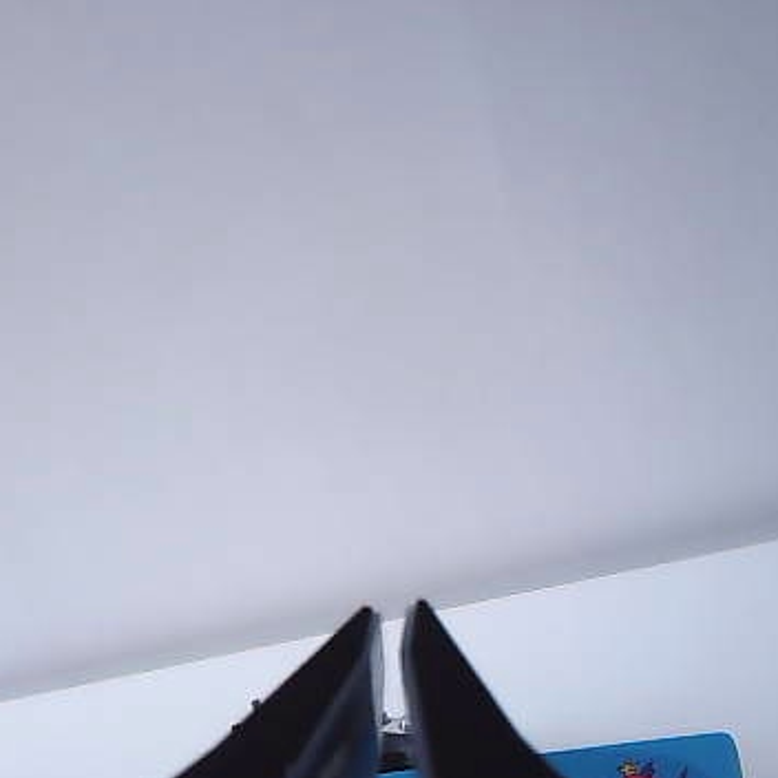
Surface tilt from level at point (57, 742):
0 deg
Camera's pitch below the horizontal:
15 deg
